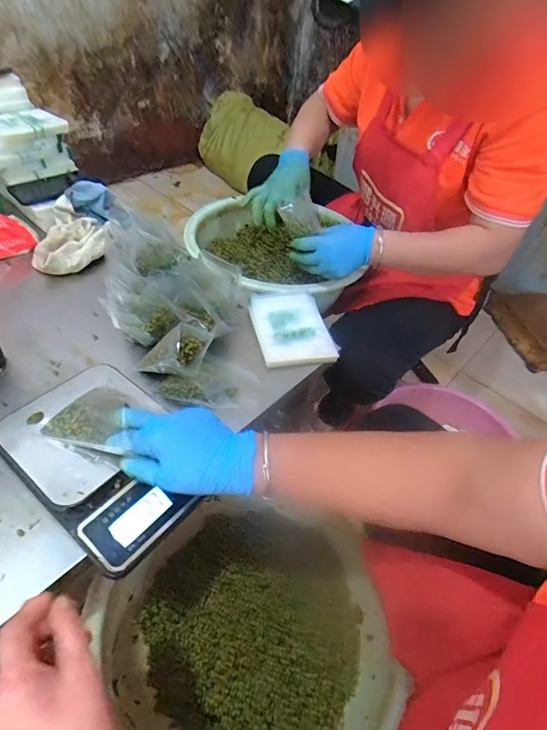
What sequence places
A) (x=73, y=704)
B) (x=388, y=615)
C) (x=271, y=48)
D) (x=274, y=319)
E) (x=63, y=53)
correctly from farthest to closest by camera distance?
1. (x=271, y=48)
2. (x=63, y=53)
3. (x=274, y=319)
4. (x=388, y=615)
5. (x=73, y=704)

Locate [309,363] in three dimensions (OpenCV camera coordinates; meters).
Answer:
(0.053, -0.002, 0.606)

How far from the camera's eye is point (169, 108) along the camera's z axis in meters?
1.95

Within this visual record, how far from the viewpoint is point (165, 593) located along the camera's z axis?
57.0 cm

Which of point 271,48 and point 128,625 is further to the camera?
point 271,48

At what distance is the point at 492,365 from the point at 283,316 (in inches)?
36.89

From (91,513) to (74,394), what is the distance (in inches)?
5.60

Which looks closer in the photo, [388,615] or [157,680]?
[388,615]

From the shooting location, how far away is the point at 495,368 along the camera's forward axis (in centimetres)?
129.2

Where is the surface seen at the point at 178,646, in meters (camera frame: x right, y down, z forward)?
(-0.125, 0.370, 0.537)

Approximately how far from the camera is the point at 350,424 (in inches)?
41.36

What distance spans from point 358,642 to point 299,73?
2.56m

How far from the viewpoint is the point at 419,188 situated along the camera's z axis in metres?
0.81

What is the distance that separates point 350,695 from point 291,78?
8.745 feet

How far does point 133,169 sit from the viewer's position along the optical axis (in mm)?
1964

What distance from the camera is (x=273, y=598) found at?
0.58 metres

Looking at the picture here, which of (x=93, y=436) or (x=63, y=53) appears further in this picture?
(x=63, y=53)

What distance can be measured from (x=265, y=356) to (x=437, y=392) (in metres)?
0.63

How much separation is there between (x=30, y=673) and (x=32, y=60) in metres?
1.90

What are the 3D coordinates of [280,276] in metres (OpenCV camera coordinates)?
(0.014, -0.176, 0.812)

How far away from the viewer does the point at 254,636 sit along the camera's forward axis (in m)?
0.54

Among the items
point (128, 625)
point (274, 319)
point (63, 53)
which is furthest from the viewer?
point (63, 53)

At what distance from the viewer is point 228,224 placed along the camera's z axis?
960 millimetres
